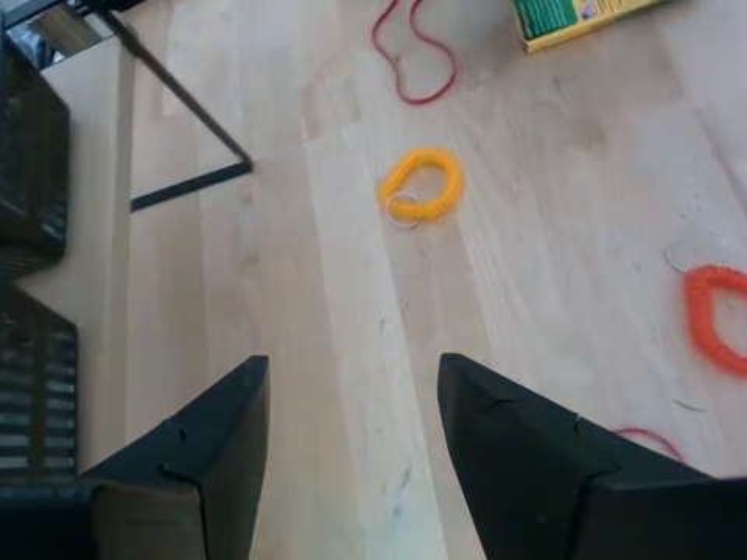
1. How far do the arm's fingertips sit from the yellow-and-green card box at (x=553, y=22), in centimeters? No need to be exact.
My estimate: 33 centimeters.
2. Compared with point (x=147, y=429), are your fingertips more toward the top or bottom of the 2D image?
The fingertips are nearer the top of the 2D image than point (x=147, y=429).
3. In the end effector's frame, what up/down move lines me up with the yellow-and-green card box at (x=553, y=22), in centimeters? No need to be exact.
It's 11 centimeters up.
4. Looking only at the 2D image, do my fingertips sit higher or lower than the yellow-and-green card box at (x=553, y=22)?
The fingertips are lower in the 2D image.
